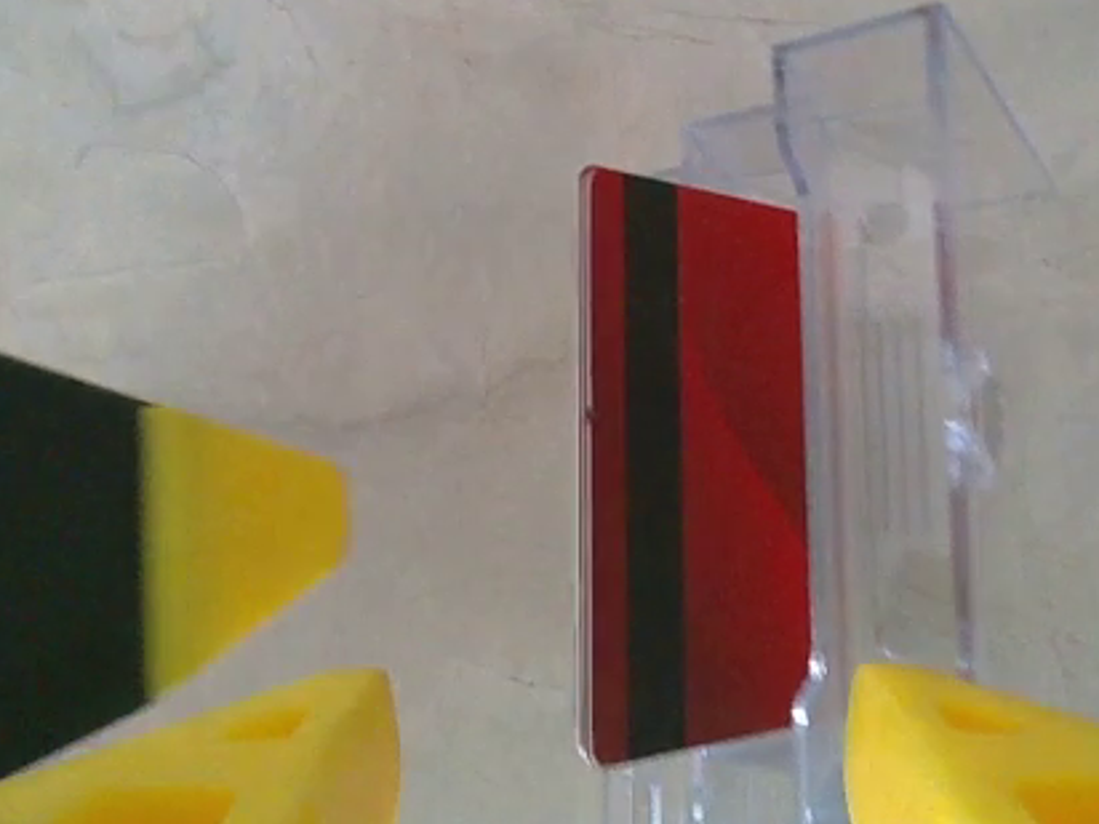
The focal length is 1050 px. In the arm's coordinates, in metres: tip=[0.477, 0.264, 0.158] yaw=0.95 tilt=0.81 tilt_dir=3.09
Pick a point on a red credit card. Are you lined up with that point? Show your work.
Red credit card: at (694, 574)
Where the gripper would land if lowered straight down: (945, 617)
Gap right in the picture ≈ -0.023 m
Gap up in the picture ≈ 0.011 m
Picture right, in the arm's axes = (cos(yaw), sin(yaw)) = (cos(0.95), sin(0.95)) = (0.582, 0.813)
Picture up, in the arm's axes = (-sin(yaw), cos(yaw)) = (-0.813, 0.582)
Move = gap right × picture right + gap up × picture up = -0.023 × (0.582, 0.813) + 0.011 × (-0.813, 0.582) = (-0.022, -0.012) m
Goal = tip + move = (0.477, 0.264) + (-0.022, -0.012) = (0.455, 0.252) m
Distance to move = √((-0.022)² + (-0.012)²) = 0.025 m
Lined up (within 0.02 m)? 0.025 ≥ 0.02, so no
